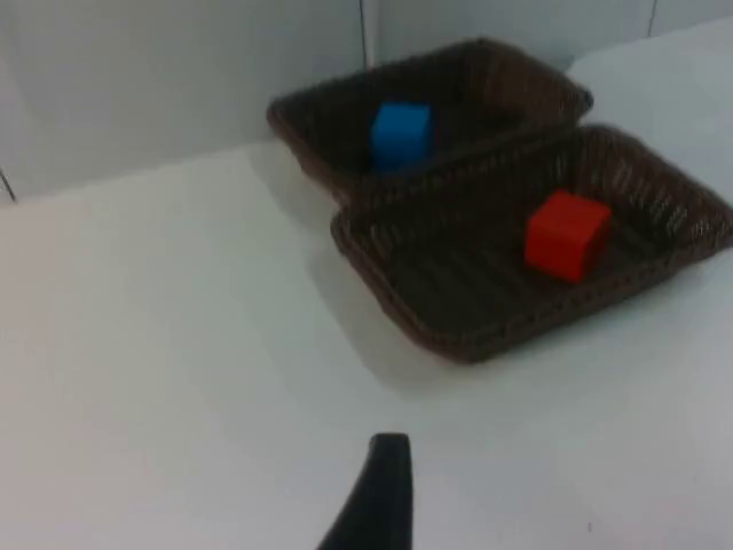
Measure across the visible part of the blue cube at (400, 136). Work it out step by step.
Actual size ≈ 5.6 cm
Edges: (371, 136), (430, 136)
Size in the image = 430 - 371 = 59 px
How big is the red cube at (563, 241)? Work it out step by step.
Actual size ≈ 6.6 cm
Edges: (552, 273), (580, 197)
Size in the image = √((580 - 552)² + (273 - 197)²) = 81 px
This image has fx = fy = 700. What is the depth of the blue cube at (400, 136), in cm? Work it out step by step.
Distance from the camera = focal length · actual size / size in the image = 700 · 5.6 / 59 = 66.4 cm
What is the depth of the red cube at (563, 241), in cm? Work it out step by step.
Distance from the camera = focal length · actual size / size in the image = 700 · 6.6 / 81 = 57.0 cm
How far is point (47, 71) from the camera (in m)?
0.662
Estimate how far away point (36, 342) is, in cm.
58.2
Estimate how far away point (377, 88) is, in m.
0.757
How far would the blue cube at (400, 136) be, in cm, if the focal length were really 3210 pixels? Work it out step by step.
Distance from the camera = focal length · actual size / size in the image = 3210 · 5.6 / 59 = 304.7 cm
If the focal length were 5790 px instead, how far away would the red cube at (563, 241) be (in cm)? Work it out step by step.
Distance from the camera = focal length · actual size / size in the image = 5790 · 6.6 / 81 = 471.8 cm
